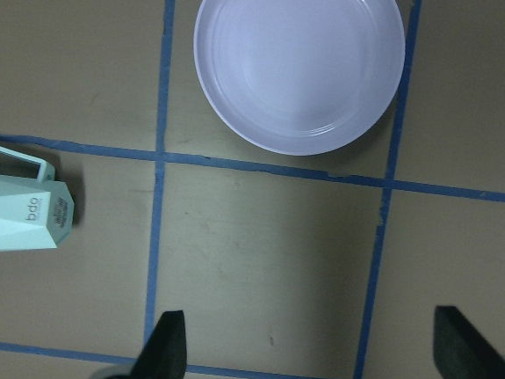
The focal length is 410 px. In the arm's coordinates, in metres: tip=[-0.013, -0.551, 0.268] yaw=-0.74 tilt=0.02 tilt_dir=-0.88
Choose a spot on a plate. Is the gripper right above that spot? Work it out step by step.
Plate: pixel (299, 38)
Spot straight below the gripper: (284, 194)
Error right in the image: about 0.019 m
Error up in the image: about 0.161 m
Image right, in the arm's axes = (cos(yaw), sin(yaw)) = (cos(-0.74), sin(-0.74)) = (0.738, -0.674)
Image up, in the arm's axes = (-sin(yaw), cos(yaw)) = (0.674, 0.738)
Move = error right * image right + error up * image up = 0.019 * (0.738, -0.674) + 0.161 * (0.674, 0.738) = (0.123, 0.106) m
New position = tip + move = (-0.013, -0.551) + (0.123, 0.106) = (0.110, -0.445) m
Length of the move = sqrt(0.123^2 + 0.106^2) = 0.162 m
Lined up (within 0.02 m)? 0.162 >= 0.02, so no
